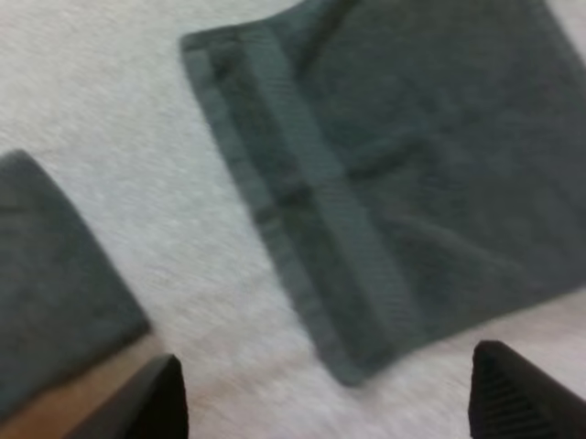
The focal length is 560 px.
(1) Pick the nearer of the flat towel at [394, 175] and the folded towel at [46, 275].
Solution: the folded towel
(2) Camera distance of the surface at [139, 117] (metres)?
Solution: 0.396 metres
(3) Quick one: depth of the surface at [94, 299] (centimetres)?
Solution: 33.0 centimetres
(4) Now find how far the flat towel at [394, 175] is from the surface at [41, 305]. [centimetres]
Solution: 24.3 centimetres
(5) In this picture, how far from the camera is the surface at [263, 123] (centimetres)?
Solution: 40.2 centimetres
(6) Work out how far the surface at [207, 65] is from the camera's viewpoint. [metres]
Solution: 0.409 metres
